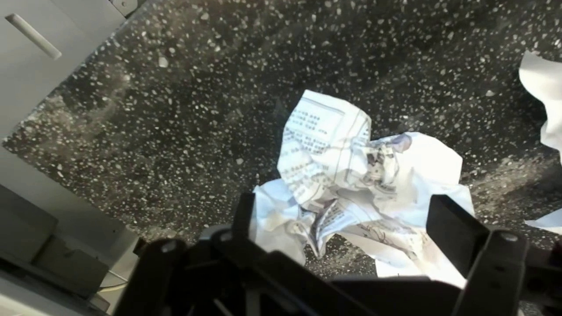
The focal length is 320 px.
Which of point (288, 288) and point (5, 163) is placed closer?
point (288, 288)

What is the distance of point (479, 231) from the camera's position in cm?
12.7

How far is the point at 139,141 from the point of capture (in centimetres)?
19.9

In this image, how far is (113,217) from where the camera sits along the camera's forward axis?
24.4 cm

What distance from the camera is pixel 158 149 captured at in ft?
0.663

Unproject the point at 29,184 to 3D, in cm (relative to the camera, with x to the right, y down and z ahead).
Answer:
(-39.2, 3.9, 50.1)

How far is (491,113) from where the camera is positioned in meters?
0.179

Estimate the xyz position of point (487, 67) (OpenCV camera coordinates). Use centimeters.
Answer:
(10.4, -4.7, 16.3)

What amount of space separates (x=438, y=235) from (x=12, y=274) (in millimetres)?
406

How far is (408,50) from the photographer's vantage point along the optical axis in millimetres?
159

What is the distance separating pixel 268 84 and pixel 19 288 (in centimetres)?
19.5

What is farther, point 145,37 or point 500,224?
point 500,224

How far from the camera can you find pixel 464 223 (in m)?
0.130

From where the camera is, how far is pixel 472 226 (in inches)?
5.02

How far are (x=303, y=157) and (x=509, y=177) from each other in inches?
5.55

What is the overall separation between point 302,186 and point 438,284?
8.6 cm

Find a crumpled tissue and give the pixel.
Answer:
(377,184)

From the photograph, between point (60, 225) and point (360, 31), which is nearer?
point (360, 31)
